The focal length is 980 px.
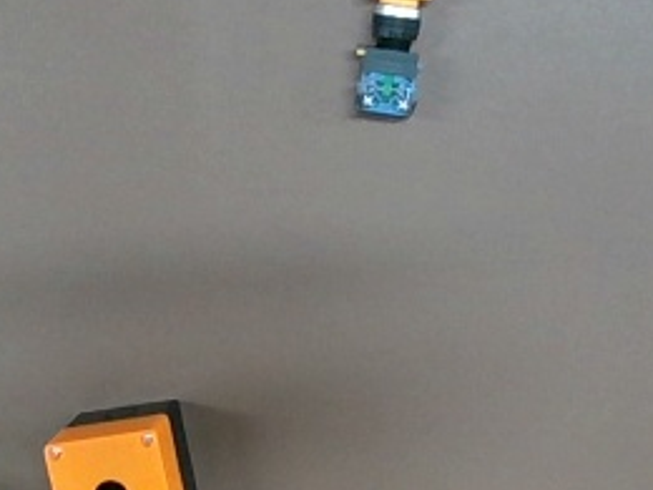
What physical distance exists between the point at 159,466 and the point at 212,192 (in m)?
0.175

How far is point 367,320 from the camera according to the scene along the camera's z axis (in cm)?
63.6

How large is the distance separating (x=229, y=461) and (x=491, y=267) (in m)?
0.218

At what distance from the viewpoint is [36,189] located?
64.1 cm

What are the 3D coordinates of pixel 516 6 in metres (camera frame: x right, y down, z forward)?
(0.117, -0.147, 0.597)

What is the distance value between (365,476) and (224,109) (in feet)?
0.852

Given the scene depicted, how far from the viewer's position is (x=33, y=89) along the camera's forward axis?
63.1cm

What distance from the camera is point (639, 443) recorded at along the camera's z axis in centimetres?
63.3

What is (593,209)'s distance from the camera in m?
0.612

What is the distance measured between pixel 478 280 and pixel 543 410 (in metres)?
0.098

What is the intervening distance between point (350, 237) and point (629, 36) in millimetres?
215

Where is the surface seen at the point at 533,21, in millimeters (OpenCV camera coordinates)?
(129, -138, 597)

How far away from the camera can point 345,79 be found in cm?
61.3

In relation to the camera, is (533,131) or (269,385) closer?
(533,131)

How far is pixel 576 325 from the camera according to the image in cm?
62.4

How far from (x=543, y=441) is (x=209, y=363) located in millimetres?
227

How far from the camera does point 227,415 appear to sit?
65.4cm

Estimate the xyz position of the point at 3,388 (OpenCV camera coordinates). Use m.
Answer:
(-0.217, 0.097, 0.664)

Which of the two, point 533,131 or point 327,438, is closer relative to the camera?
point 533,131

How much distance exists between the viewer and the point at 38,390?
66.2 centimetres
